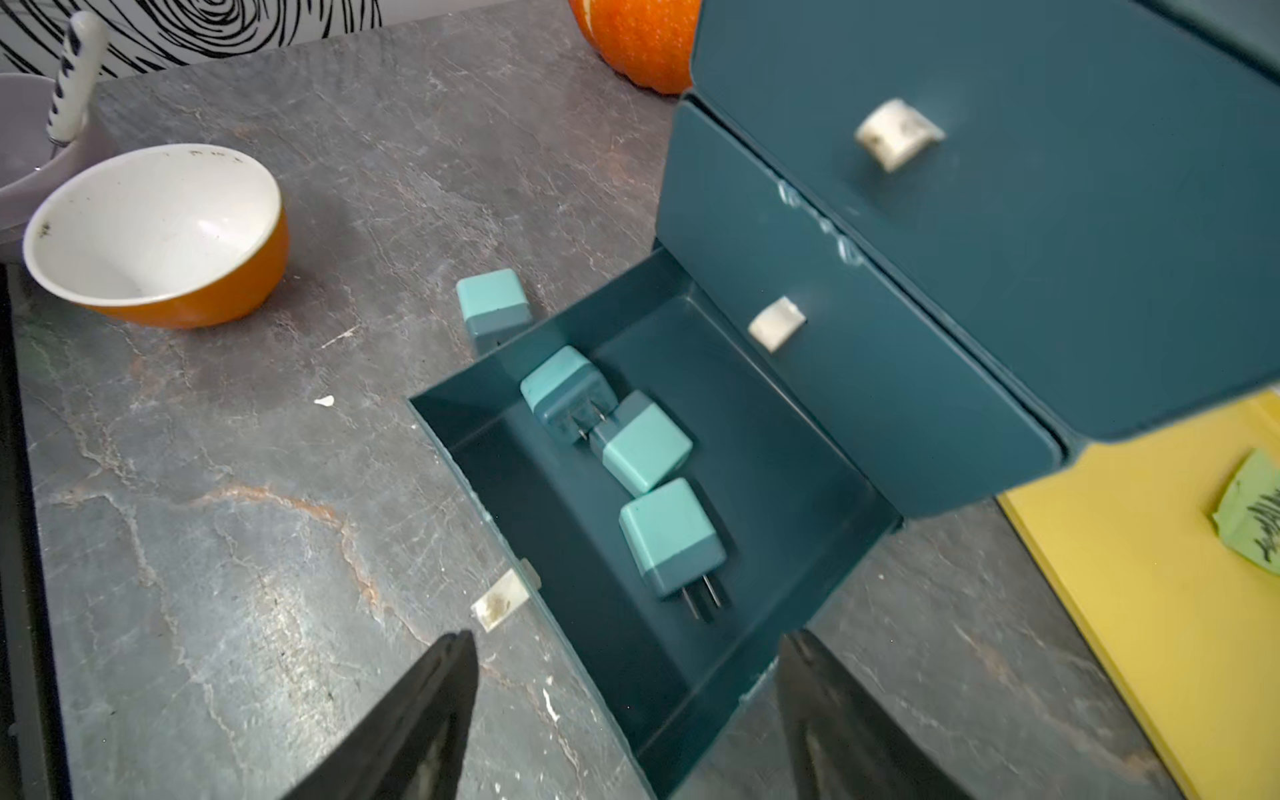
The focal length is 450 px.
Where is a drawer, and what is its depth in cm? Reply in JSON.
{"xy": [922, 418], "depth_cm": 16.1}
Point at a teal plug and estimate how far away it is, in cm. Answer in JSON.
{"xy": [642, 445], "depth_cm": 24.5}
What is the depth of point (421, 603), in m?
0.227
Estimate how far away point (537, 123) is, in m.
0.409
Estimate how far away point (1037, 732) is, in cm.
23.0
